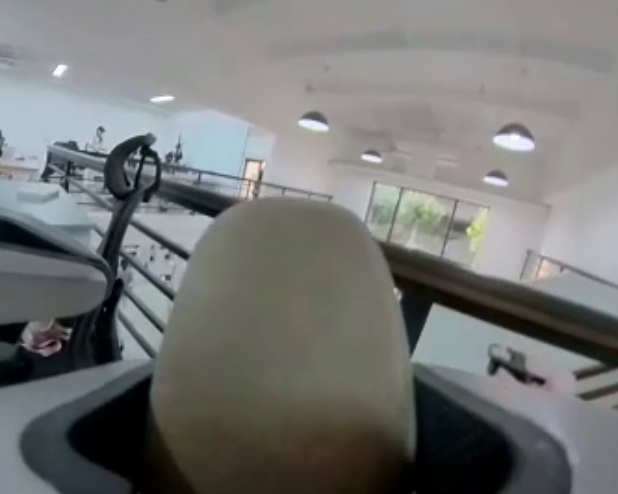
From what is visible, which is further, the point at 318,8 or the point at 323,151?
the point at 323,151

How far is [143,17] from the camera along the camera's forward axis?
11.015 ft

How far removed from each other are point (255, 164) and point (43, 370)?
7.021 metres

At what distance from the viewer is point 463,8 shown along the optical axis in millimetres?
2589

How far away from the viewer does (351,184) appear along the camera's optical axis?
25.850 feet

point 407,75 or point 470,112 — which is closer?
point 407,75

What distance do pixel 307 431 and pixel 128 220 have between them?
0.636 m

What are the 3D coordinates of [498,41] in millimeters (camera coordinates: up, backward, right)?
(2764, -2934, 2688)

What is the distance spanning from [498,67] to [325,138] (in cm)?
472.8

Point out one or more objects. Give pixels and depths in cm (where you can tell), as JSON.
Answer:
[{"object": "railing", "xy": [581, 325]}, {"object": "case", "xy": [284, 416], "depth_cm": 8.1}]

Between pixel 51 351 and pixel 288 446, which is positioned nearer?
pixel 288 446

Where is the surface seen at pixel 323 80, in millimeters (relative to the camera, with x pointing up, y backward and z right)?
(3472, -5302, 357)

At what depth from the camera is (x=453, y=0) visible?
2513 mm

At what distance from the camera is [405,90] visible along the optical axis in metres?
4.953

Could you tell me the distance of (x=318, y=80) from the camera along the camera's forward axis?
5.365 m

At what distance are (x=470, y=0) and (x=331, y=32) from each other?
2.218m

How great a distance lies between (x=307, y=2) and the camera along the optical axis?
10.523 ft

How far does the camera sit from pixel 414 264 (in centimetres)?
49.9
